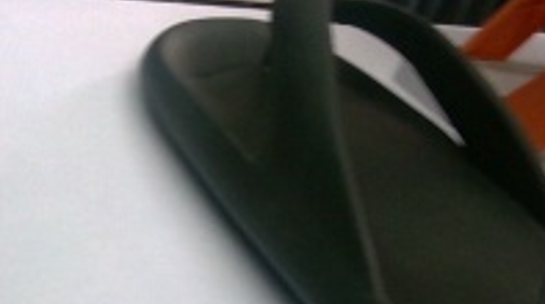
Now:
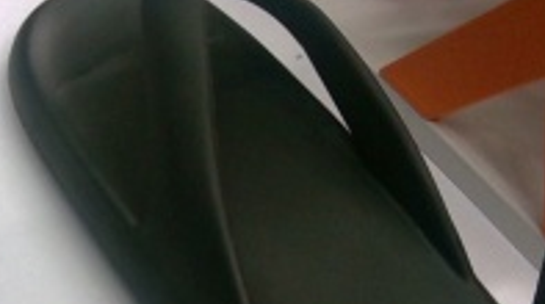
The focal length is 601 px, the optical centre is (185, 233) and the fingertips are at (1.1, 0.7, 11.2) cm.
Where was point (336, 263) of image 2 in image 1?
[445, 228]
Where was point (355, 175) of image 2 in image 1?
[465, 171]
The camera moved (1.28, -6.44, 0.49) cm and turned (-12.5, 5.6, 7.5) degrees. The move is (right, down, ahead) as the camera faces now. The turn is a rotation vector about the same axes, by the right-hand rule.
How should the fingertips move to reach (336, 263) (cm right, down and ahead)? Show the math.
Match in image 1: (445, 228)
Lens distortion: small
Without the rotation = (445, 228) rotated by (12.5, -5.6, -7.5) degrees = (373, 67)
Disparity in y = 67 − 263 = -196 px
Pixels from centre = 67 − 233 = -166 px
Depth = (focal length × move down − pixels from centre × move ahead) ÷ disparity = (601 × (-6.44) − (-166) × 0.49) ÷ (-196) = (-3870.44 − (-81.34)) ÷ (-196) = -3789.1 ÷ (-196) = 19.3 cm
Right of the camera = (x − centre x) × depth ÷ focal length = (336 − 185) × 19.3 ÷ 601 = 4.8 cm
Down from the camera = (y − centre y) × depth ÷ focal length = (263 − 233) × 19.3 ÷ 601 = 1.0 cm
From the fingertips = (right, down, depth) − fingertips = (4.8, 1.0, 19.3) − (1.1, 0.7, 11.2) = (3.7, 0.3, 8.1) cm
Between the fingers? no
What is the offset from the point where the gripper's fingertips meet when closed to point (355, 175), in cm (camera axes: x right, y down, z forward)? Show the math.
Match in image 1: (465, 171)
Lens distortion: small
Without the rotation = (465, 171) rotated by (12.5, -5.6, -7.5) degrees = (390, 5)
Disparity in y = 5 − 175 = -170 px
Pixels from centre = 5 − 233 = -228 px
Depth = (focal length × move down − pixels from centre × move ahead) ÷ disparity = (601 × (-6.44) − (-228) × 0.49) ÷ (-170) = (-3870.44 − (-111.72)) ÷ (-170) = -3758.72 ÷ (-170) = 22.1 cm
Right of the camera = (x − centre x) × depth ÷ focal length = (355 − 185) × 22.1 ÷ 601 = 6.3 cm
Down from the camera = (y − centre y) × depth ÷ focal length = (175 − 233) × 22.1 ÷ 601 = -2.1 cm
From the fingertips = (right, down, depth) − fingertips = (6.3, -2.1, 22.1) − (1.1, 0.7, 11.2) = (5.2, -2.8, 10.9) cm
Between the fingers? no
